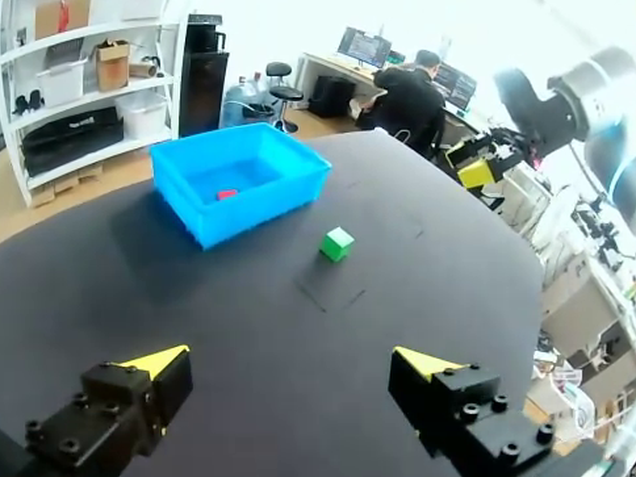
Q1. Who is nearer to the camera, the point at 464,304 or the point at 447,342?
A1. The point at 447,342.

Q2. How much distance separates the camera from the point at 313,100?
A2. 279.0 centimeters.

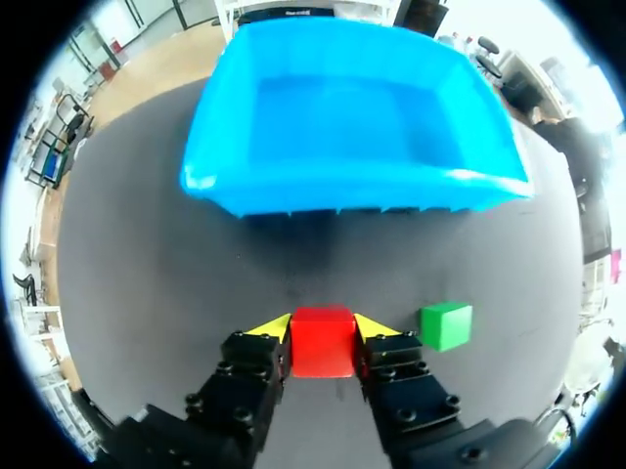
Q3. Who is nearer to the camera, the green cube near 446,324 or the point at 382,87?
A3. The green cube near 446,324.

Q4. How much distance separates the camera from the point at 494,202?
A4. 12.6 centimeters.

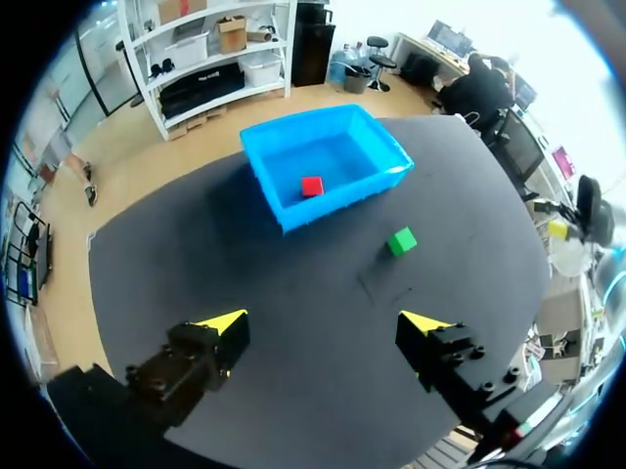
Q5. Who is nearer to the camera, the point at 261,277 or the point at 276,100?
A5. The point at 261,277.

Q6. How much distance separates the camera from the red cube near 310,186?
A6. 28.9 centimeters.

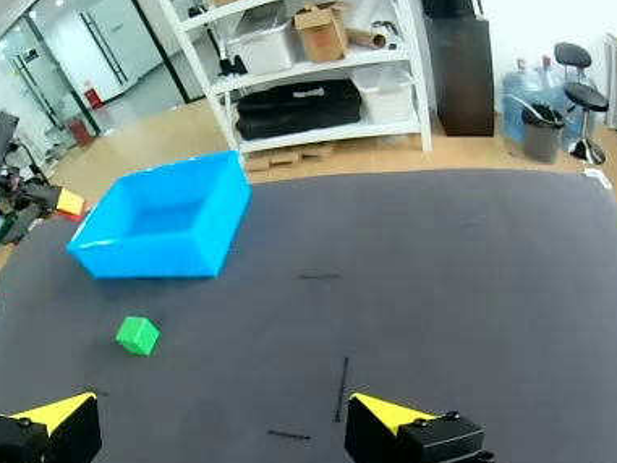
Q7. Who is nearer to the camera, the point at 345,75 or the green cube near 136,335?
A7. The green cube near 136,335.

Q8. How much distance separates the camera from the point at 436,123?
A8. 196.4 centimeters.

